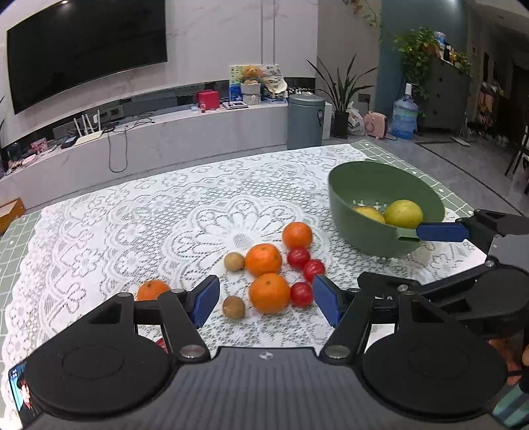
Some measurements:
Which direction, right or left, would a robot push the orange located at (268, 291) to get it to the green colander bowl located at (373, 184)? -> right
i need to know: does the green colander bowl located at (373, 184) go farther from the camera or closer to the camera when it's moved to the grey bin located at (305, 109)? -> farther
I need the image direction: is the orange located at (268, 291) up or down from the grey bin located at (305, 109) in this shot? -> down
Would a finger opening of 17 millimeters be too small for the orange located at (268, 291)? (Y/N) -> Y
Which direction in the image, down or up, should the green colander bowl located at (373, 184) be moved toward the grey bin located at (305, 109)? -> up
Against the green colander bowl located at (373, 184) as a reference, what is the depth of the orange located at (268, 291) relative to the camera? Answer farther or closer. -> closer
